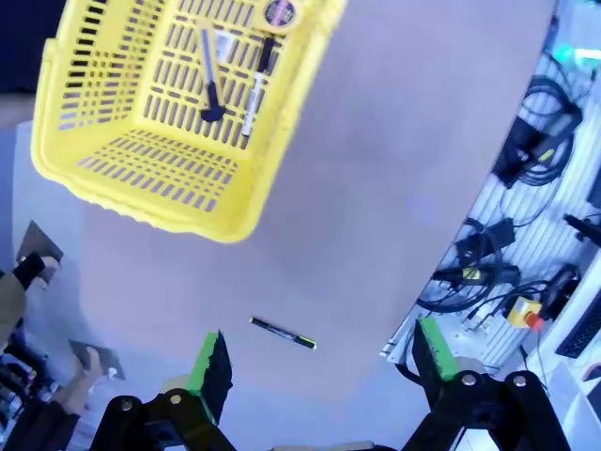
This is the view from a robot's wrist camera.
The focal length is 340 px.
The surface at 53,224 lies at roughly 1487 millimeters from the camera.
The surface at 289,103 lies at roughly 263 millimeters from the camera.
The surface at 220,111 lies at roughly 428 millimeters from the camera.
The surface at 413,284 lies at roughly 552 millimeters from the camera.
The surface at 215,105 lies at roughly 423 millimeters from the camera.
The surface at 19,142 lies at roughly 1317 millimeters from the camera.
The vector from the surface at 220,111 to the surface at 289,103 has a length of 199 millimeters.
